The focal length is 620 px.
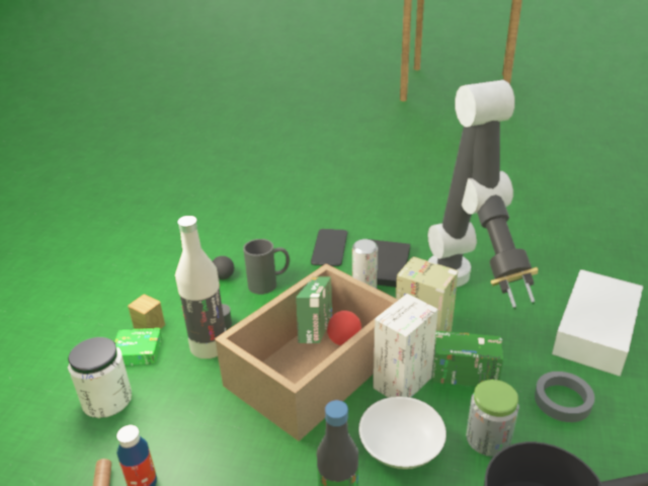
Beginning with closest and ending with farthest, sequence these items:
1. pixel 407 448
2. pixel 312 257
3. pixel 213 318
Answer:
pixel 407 448 < pixel 213 318 < pixel 312 257

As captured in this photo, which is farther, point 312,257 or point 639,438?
point 312,257

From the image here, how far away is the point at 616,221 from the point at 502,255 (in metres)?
0.647

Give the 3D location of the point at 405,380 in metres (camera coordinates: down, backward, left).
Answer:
(0.245, -1.102, -0.145)

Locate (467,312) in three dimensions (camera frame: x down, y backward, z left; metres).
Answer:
(0.152, -1.346, -0.313)

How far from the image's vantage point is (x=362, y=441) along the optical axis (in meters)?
1.024

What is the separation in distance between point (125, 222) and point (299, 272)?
0.541m

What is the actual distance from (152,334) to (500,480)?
0.722m

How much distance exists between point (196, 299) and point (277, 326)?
17.1 centimetres

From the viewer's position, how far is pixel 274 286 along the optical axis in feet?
4.692

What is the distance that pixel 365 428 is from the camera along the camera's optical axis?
106.3cm

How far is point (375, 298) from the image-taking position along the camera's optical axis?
1.223m

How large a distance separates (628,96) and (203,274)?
78.01 inches

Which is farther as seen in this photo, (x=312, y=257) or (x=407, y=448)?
(x=312, y=257)

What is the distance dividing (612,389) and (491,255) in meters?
0.462

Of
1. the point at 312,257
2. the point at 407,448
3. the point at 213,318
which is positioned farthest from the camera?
the point at 312,257

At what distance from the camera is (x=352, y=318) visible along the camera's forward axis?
1.165 m

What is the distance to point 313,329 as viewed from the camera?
1102 millimetres

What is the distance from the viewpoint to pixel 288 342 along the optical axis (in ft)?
4.196

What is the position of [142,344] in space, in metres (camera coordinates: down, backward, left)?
(0.203, -1.250, 0.362)

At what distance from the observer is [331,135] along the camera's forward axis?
2.148 metres

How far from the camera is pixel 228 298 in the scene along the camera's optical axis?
4.632 feet
